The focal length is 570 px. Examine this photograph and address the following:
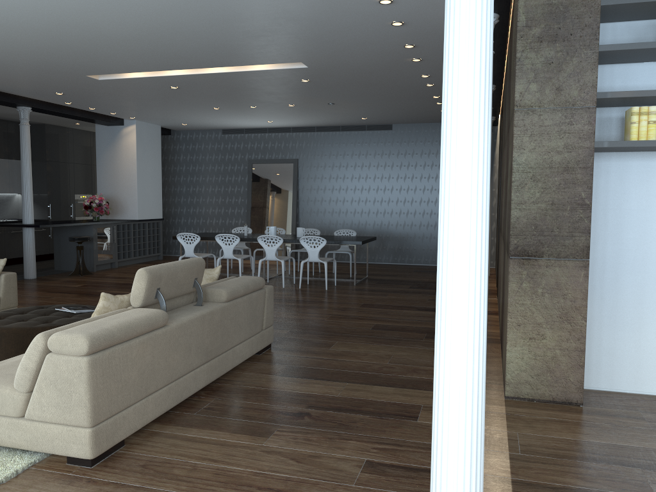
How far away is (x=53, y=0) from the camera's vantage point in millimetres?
4652

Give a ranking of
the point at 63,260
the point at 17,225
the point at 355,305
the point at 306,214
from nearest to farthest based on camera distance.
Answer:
1. the point at 355,305
2. the point at 17,225
3. the point at 63,260
4. the point at 306,214

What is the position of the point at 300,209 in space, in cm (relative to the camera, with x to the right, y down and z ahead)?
(-63, -83, 1282)

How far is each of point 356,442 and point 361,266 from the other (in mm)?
8559

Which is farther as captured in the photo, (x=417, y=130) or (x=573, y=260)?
(x=417, y=130)

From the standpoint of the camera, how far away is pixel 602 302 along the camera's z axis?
415cm

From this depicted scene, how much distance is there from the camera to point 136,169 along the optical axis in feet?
38.8

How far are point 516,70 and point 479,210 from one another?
91.1 inches

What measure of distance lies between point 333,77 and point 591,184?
4.52 metres

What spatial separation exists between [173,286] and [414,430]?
1879 millimetres

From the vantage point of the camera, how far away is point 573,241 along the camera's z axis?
12.4 feet

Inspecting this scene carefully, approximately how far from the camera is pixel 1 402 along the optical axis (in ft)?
9.97

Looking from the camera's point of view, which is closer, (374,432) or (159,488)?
(159,488)

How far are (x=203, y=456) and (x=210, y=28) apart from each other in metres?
3.96

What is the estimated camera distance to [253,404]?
12.7ft

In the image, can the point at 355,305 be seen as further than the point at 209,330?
Yes

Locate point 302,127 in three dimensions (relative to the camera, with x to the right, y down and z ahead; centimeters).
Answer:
(-57, -266, 1281)

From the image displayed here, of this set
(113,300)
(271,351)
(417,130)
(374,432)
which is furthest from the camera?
(417,130)

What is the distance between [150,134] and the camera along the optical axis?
40.2ft

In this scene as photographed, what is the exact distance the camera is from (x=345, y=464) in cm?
300

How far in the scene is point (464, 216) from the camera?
189 centimetres

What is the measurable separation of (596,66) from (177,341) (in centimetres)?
324

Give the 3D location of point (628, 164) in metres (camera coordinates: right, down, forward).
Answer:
(2.13, -0.58, 4.03)
